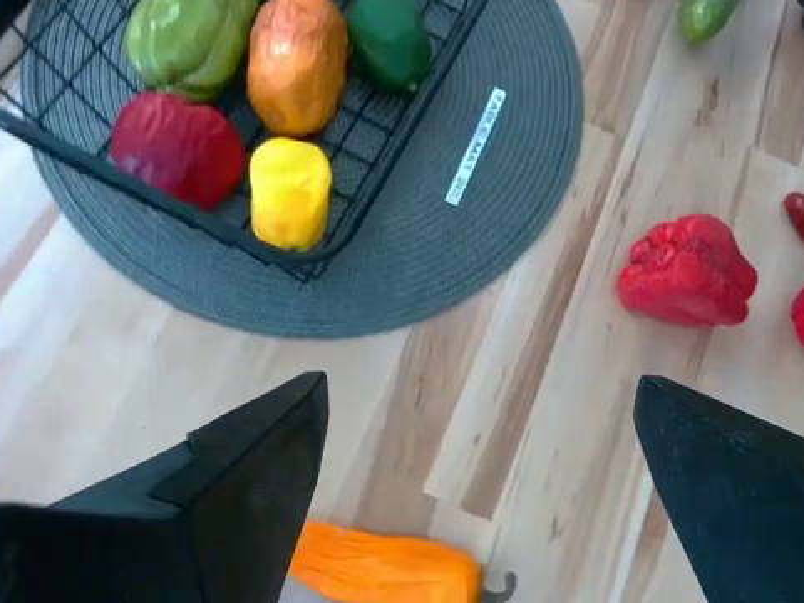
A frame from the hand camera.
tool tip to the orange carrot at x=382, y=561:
207 mm
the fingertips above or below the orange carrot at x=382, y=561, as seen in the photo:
above
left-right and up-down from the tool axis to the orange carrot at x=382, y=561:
left: 42 mm and down: 163 mm
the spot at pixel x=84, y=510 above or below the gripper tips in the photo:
below
